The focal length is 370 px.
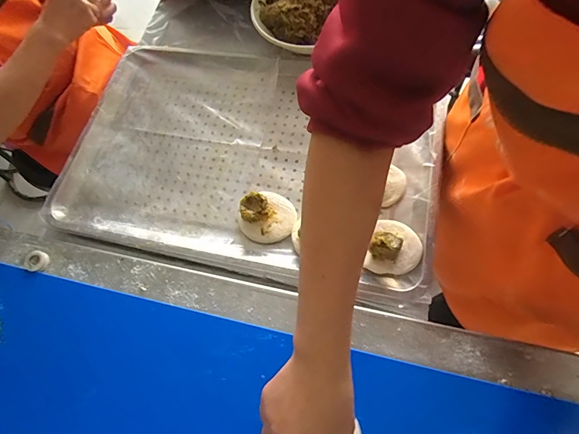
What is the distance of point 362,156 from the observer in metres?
0.317

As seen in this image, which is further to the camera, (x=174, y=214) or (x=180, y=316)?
(x=174, y=214)

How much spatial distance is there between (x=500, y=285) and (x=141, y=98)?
0.645m

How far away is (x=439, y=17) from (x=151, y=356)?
0.459m

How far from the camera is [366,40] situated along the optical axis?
0.766 feet

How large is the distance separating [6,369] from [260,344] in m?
0.330

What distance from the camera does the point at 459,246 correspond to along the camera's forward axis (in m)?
0.547

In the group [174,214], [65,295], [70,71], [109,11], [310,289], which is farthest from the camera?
[70,71]

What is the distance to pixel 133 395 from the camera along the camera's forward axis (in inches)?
17.23

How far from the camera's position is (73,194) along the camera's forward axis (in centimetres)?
56.9

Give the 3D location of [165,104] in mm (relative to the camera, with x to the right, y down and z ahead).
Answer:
(-225, -203, 649)

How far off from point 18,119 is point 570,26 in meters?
0.646

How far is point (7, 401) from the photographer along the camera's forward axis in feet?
1.416

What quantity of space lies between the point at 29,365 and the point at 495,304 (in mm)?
651

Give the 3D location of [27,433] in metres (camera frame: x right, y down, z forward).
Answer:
(-0.313, 0.259, 0.417)

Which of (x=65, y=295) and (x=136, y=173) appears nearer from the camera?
(x=65, y=295)

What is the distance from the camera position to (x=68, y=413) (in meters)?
0.427

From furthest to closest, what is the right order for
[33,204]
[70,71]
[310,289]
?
[33,204]
[70,71]
[310,289]

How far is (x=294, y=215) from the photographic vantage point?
21.41 inches

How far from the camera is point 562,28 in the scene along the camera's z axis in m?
0.155

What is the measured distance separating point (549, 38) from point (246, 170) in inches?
18.33

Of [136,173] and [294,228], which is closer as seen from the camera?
[294,228]

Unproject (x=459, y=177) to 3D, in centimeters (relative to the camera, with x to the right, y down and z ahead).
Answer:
(22.1, -5.2, 49.4)
